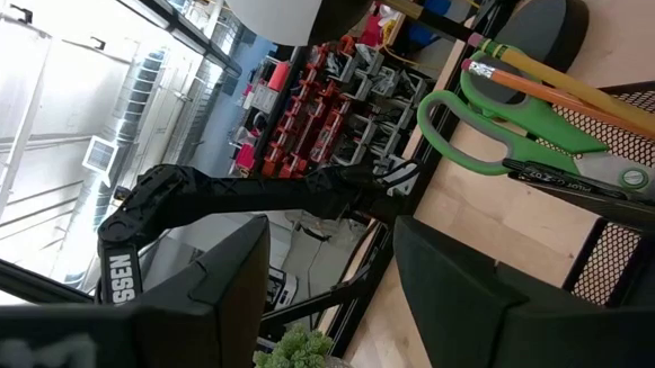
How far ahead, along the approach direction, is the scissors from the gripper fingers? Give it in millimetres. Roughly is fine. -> About 77 mm, forward only.
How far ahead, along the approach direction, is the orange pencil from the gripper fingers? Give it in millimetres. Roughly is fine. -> About 115 mm, forward only.
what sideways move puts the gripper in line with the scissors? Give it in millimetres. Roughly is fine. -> About 145 mm right.
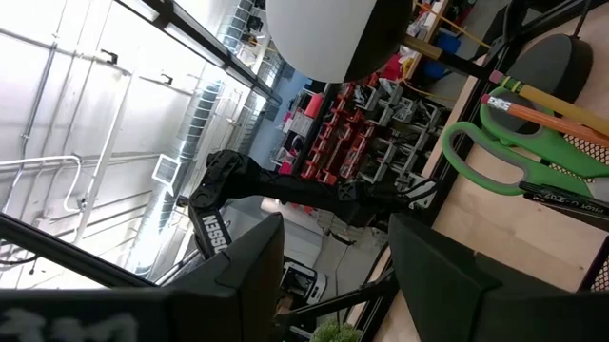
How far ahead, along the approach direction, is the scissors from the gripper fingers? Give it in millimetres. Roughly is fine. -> About 99 mm, forward only.
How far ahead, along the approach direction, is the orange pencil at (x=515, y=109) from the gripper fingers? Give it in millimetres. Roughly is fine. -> About 113 mm, forward only.
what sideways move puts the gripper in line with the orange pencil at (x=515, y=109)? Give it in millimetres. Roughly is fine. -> About 131 mm right.
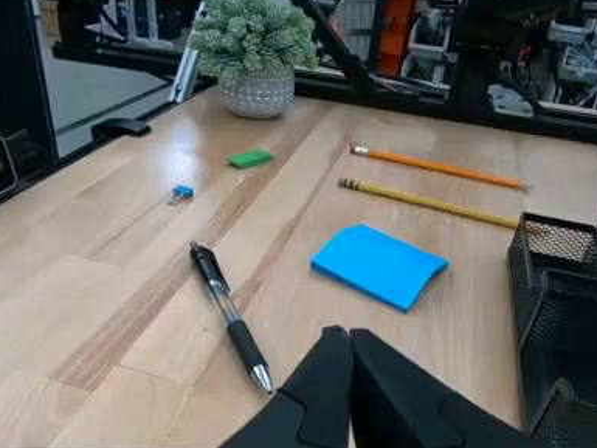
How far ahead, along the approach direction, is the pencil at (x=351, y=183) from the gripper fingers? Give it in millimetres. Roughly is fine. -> About 379 mm, forward only.
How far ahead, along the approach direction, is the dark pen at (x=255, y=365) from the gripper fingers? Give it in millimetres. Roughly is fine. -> About 134 mm, forward only.
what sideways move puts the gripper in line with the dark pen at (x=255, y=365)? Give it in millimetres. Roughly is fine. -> About 33 mm left.
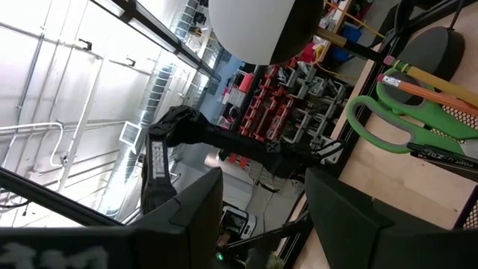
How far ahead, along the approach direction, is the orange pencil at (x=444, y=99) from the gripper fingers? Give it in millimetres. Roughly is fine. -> About 89 mm, forward only.
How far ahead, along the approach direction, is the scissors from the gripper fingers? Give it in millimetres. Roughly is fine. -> About 99 mm, forward only.
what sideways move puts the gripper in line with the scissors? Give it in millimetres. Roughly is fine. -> About 144 mm right.
